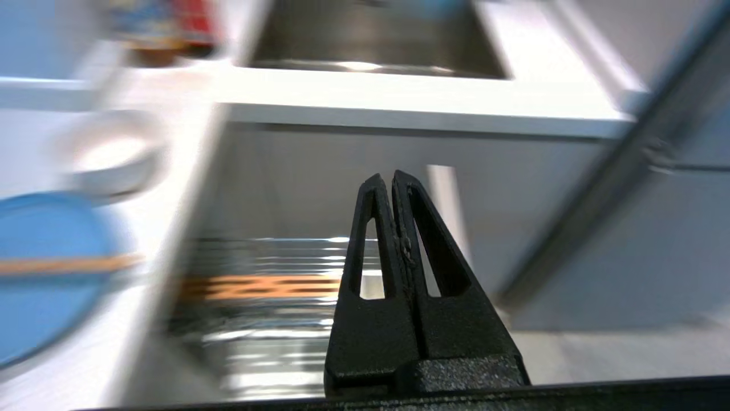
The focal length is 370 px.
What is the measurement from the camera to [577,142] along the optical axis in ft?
2.247

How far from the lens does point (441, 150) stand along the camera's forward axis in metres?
0.689

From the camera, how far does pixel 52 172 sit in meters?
0.472

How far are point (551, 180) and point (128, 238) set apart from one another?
74.5 centimetres

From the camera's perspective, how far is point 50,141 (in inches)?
19.85

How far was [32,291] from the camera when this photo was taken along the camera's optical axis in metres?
0.369

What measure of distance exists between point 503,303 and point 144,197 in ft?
3.595

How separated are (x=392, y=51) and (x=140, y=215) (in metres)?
0.797

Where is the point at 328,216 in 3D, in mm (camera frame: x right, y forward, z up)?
(-83, 834, -10)

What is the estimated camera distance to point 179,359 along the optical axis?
1.692 ft

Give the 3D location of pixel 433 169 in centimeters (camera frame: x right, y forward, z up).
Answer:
(11.5, 63.4, 7.1)

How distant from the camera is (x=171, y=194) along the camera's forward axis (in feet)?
1.500

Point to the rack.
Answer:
(268, 320)

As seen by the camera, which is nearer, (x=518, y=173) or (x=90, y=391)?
(x=90, y=391)

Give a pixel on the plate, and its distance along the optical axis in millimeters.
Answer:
[45, 297], 364 millimeters

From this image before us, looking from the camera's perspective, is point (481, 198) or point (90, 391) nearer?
point (90, 391)

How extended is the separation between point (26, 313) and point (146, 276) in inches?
4.13

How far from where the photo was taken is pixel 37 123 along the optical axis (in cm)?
52.5

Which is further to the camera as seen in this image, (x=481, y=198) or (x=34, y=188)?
(x=481, y=198)
